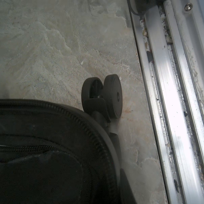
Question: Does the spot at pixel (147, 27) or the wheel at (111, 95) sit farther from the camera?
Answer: the spot at pixel (147, 27)

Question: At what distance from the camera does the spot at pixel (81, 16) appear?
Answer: around 23.1 cm

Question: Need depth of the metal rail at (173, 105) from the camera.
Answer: around 14.6 cm

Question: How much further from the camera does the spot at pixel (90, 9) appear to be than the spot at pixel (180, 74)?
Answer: around 7.8 cm

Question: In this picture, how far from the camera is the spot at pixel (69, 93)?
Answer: around 21.9 cm

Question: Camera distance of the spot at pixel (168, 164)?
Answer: around 14.0 cm

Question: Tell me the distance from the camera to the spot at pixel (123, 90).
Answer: around 17.8 cm

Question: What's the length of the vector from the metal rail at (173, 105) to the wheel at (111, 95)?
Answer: around 8.9 cm

